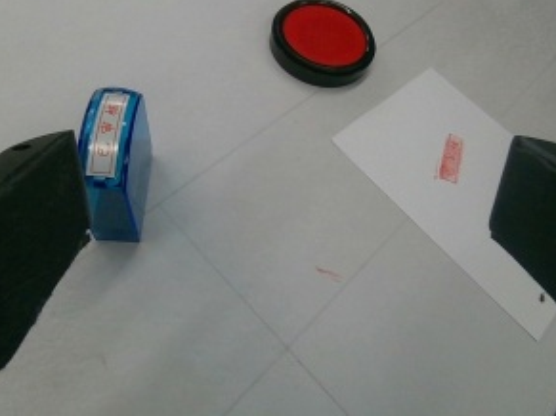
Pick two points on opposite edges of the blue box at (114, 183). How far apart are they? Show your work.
True size ≈ 6.7 cm
Opposite edges: (114, 88), (114, 239)
Apparent size = 239 - 88 = 151 px
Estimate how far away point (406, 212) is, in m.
0.229
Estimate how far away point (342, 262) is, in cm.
20.9
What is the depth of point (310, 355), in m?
0.185
